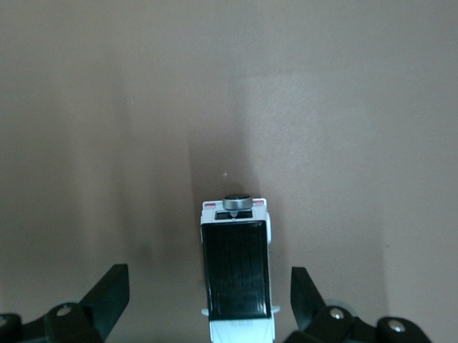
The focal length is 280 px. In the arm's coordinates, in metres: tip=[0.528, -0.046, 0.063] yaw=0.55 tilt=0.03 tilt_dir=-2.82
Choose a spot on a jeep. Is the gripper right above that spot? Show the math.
Jeep: pixel (237, 275)
Where the gripper would land: (214, 261)
Error right in the image ≈ 0.015 m
Error up in the image ≈ -0.010 m
Image right, in the arm's axes = (cos(yaw), sin(yaw)) = (cos(0.55), sin(0.55)) = (0.853, 0.523)
Image up, in the arm's axes = (-sin(yaw), cos(yaw)) = (-0.523, 0.853)
Move = error right * image right + error up * image up = 0.015 * (0.853, 0.523) + (-0.010) * (-0.523, 0.853) = (0.018, -0.001) m
New position = tip + move = (0.528, -0.046) + (0.018, -0.001) = (0.546, -0.047) m
Length of the move = sqrt(0.018^2 + (-0.001)^2) = 0.018 m
Lined up (within 0.02 m)? 0.018 < 0.02, so yes
